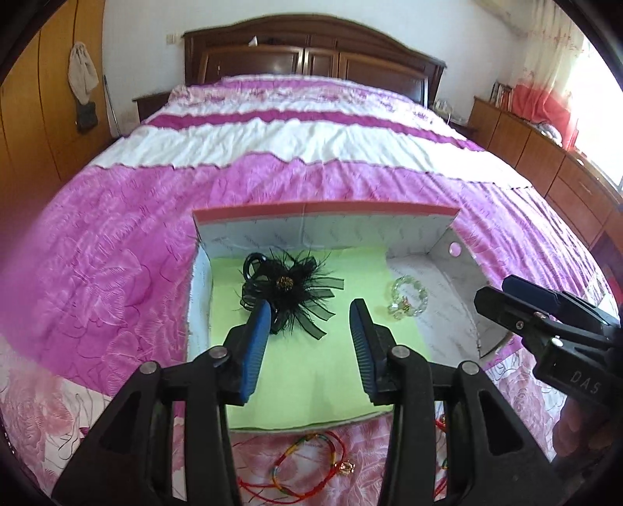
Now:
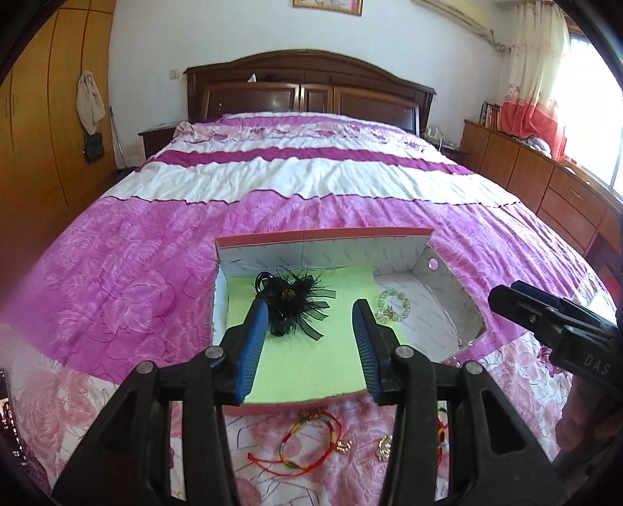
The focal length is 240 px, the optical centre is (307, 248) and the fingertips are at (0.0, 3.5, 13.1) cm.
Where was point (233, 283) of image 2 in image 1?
[218, 265]
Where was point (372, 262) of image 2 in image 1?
[386, 242]
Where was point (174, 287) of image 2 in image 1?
[150, 269]
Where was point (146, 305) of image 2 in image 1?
[119, 292]
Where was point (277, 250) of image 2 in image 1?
[272, 225]
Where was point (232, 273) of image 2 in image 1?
[216, 253]
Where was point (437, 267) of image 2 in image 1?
[459, 253]
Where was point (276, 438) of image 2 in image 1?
[269, 461]
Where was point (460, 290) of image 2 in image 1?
[483, 282]
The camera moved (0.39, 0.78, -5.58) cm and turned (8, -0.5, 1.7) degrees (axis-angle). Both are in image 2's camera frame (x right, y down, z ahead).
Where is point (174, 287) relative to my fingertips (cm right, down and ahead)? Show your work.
In image 1: (150, 269)
Lens distortion: too large to triangulate
Depth ≈ 26.7 cm
Right of the camera ≈ -16.7 cm
Down from the camera ≈ 4.9 cm
Offset = (right, down, depth) − fingertips = (-16.7, 4.9, 26.7) − (0.0, 3.5, 13.1) = (-16.7, 1.4, 13.6) cm
Would closing now pinch that exact spot? no
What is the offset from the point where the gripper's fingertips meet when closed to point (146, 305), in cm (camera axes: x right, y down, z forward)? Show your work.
In image 1: (119, 292)
Lens distortion: too large to triangulate
Depth ≈ 23.7 cm
Right of the camera ≈ -19.4 cm
Down from the camera ≈ 6.9 cm
Offset = (right, down, depth) − fingertips = (-19.4, 6.9, 23.7) − (0.0, 3.5, 13.1) = (-19.4, 3.4, 10.6) cm
Would closing now pinch that exact spot? no
